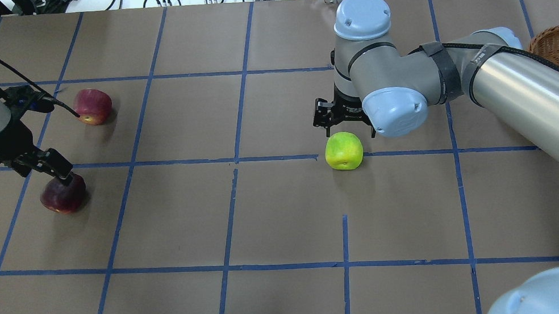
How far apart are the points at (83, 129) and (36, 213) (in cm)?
21.2
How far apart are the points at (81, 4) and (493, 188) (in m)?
1.308
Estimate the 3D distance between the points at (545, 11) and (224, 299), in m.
1.031
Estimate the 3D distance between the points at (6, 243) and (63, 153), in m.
0.222
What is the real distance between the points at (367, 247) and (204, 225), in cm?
34.3
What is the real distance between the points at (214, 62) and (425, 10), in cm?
56.4
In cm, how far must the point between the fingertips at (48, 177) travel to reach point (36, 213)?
14.5
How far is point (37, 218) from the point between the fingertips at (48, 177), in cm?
14.8
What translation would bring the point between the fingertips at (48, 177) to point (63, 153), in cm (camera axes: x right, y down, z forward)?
-6.6, -5.1, 14.3
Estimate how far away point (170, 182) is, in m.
0.879
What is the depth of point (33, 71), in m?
1.039
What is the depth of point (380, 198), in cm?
83.4
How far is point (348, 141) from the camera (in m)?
0.812
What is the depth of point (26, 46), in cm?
108.1
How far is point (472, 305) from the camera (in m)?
0.741
